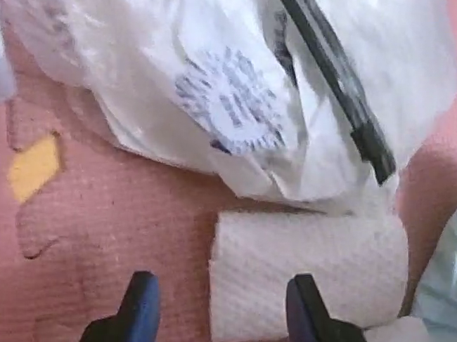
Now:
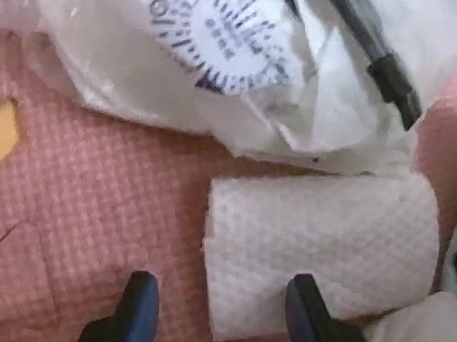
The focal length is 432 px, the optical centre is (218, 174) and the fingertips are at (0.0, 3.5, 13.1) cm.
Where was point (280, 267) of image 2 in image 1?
[269, 288]
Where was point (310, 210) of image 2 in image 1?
[298, 242]
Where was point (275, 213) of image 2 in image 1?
[269, 243]
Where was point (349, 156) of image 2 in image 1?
[332, 202]
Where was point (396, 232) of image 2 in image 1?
[369, 263]
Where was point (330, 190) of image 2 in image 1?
[316, 226]
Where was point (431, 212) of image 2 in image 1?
[401, 248]
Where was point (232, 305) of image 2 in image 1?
[228, 316]
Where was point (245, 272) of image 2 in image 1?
[240, 290]
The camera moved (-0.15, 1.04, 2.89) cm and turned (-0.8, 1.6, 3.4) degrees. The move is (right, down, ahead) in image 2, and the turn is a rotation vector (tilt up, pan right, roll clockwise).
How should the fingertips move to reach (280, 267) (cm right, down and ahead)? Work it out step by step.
In image 1: (269, 288)
Lens distortion: small
With the camera's turn undone = (269, 288) rotated by (0.8, -1.6, -3.4) degrees = (263, 278)
Shift in x = 263 - 280 = -17 px
Pixels from centre = 263 - 218 = 45 px
Depth = (focal length × move right - pixels from centre × move ahead) / shift = (432 × (-0.15) - 45 × 2.89) / (-17) = (-64.8 - 130.05) / (-17) = -194.85 / (-17) = 11.5 cm
Right of the camera = (x - centre x) × depth / focal length = (280 - 218) × 11.5 / 432 = 1.7 cm
Down from the camera = (y - centre y) × depth / focal length = (267 - 174) × 11.5 / 432 = 2.5 cm
Offset = (right, down, depth) - fingertips = (1.7, 2.5, 11.5) - (0.0, 3.5, 13.1) = (1.7, -1.0, -1.6) cm
Is that point where the fingertips would close? maybe
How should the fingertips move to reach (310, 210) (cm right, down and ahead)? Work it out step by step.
In image 1: (298, 242)
Lens distortion: small
With the camera's turn undone = (298, 242) rotated by (0.8, -1.6, -3.4) degrees = (289, 231)
Shift in x = 289 - 310 = -21 px
Pixels from centre = 289 - 218 = 71 px
Depth = (focal length × move right - pixels from centre × move ahead) / shift = (432 × (-0.15) - 71 × 2.89) / (-21) = (-64.8 - 205.19) / (-21) = -269.99 / (-21) = 12.9 cm
Right of the camera = (x - centre x) × depth / focal length = (310 - 218) × 12.9 / 432 = 2.7 cm
Down from the camera = (y - centre y) × depth / focal length = (210 - 174) × 12.9 / 432 = 1.1 cm
Offset = (right, down, depth) - fingertips = (2.7, 1.1, 12.9) - (0.0, 3.5, 13.1) = (2.7, -2.4, -0.2) cm
Is that point where the fingertips would close? no
